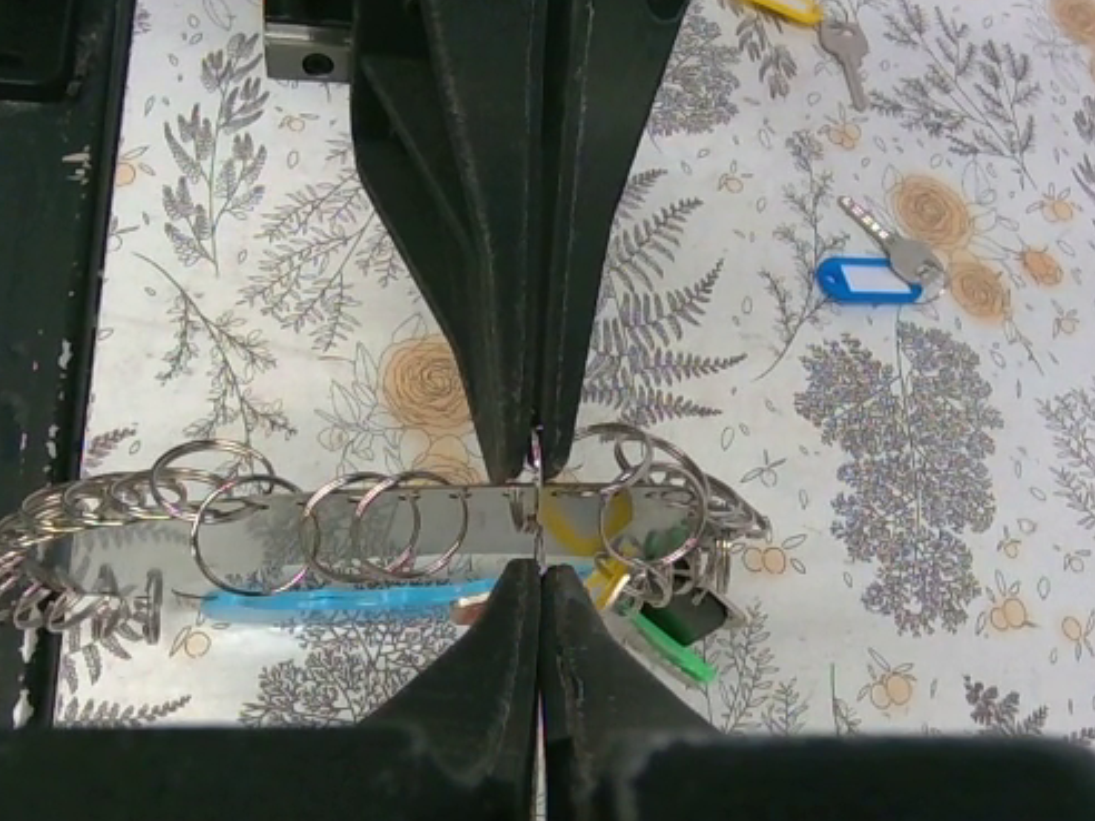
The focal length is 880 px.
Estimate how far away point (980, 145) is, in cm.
40.2
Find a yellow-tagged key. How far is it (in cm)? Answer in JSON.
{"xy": [793, 5], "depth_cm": 40.1}
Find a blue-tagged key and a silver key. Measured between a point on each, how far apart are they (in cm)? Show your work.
Blue-tagged key: at (853, 279), depth ≈ 35.2 cm
Silver key: at (918, 265), depth ≈ 36.4 cm
Offset across the image ≈ 3.3 cm
Depth offset = 36.4 − 35.2 = 1.2 cm
Straight-line distance = √(offset across the image² + depth offset²) = √(3.3² + 1.2²) = 3.5 cm
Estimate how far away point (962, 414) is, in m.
0.346
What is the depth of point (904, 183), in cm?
38.4
